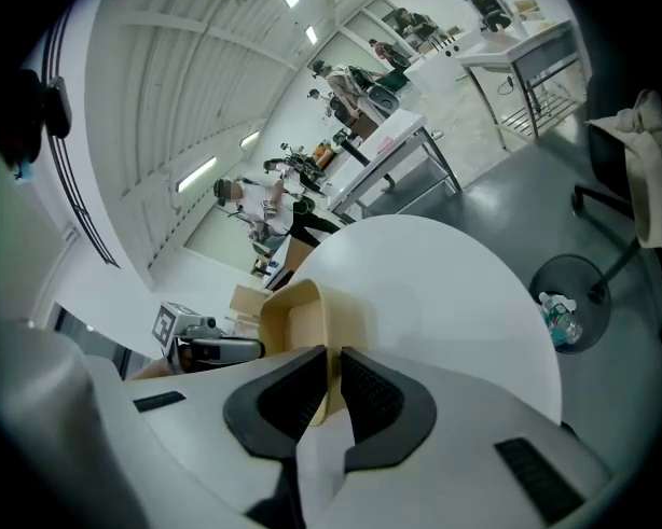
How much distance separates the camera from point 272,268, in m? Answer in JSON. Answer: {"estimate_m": 1.55}
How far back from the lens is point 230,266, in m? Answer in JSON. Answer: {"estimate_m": 3.55}
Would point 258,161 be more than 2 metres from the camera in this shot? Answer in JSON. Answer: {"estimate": true}
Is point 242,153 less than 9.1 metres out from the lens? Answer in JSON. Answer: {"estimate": true}
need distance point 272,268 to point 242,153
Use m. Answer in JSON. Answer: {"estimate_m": 5.25}
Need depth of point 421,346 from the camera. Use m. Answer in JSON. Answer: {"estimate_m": 0.12}
